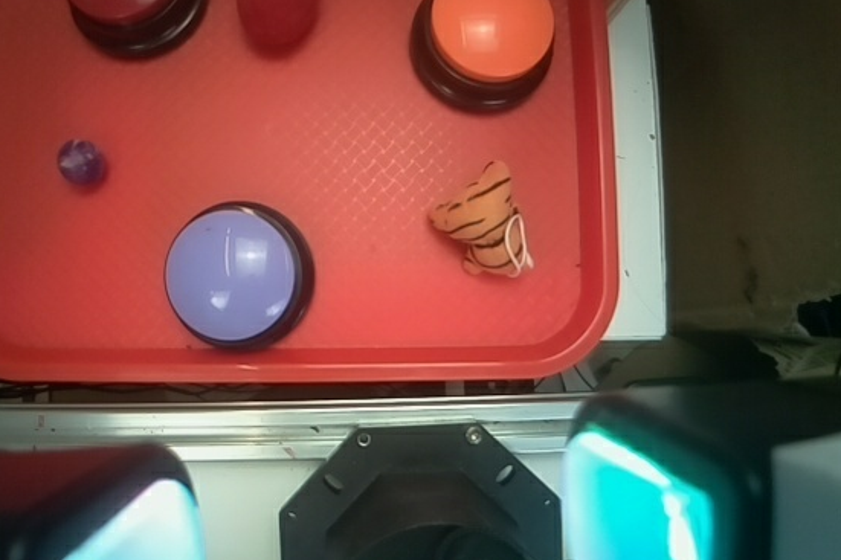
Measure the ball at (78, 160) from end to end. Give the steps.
Physical size ≈ 2.7 cm
Opposite edges: (63, 145), (100, 182)
Size in pixels = sqrt((100 - 63)^2 + (182 - 145)^2) = 52 px
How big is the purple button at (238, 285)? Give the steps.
Physical size ≈ 7.7 cm
Opposite edges: (238, 203), (238, 348)
Size in pixels = 348 - 203 = 145 px
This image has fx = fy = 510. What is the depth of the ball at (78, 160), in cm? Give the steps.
Distance from the camera = focal length * physical size / size in pixels = 510 * 2.7 / 52 = 26.5 cm
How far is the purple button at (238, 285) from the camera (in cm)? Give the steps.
Distance from the camera = focal length * physical size / size in pixels = 510 * 7.7 / 145 = 27.1 cm
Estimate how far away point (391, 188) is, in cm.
29.9
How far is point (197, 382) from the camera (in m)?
0.282
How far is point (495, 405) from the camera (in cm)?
28.5
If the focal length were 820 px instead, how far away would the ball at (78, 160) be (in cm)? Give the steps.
Distance from the camera = focal length * physical size / size in pixels = 820 * 2.7 / 52 = 42.6 cm
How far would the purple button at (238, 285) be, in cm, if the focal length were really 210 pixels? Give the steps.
Distance from the camera = focal length * physical size / size in pixels = 210 * 7.7 / 145 = 11.2 cm
